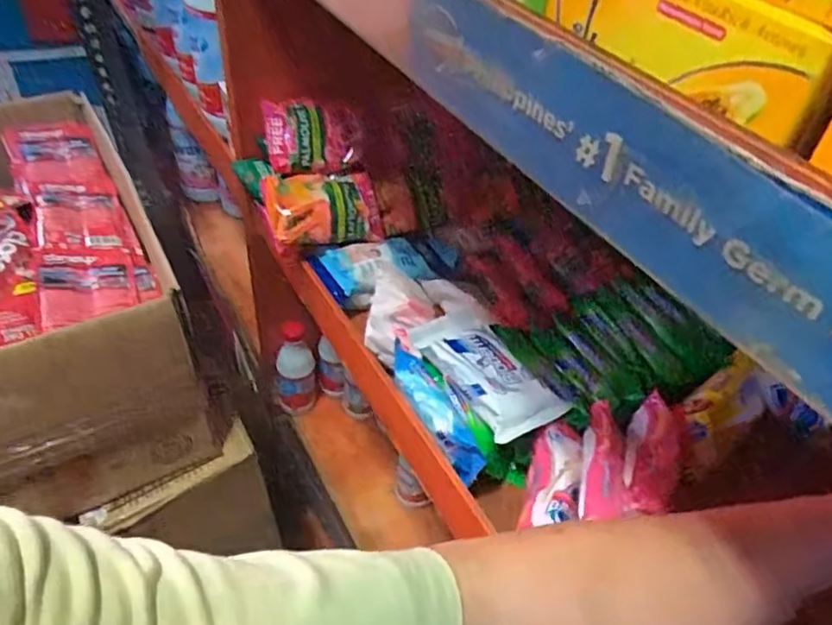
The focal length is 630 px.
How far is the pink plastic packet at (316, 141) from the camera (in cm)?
51.9
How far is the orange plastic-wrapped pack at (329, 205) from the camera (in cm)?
52.0
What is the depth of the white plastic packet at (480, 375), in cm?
42.2
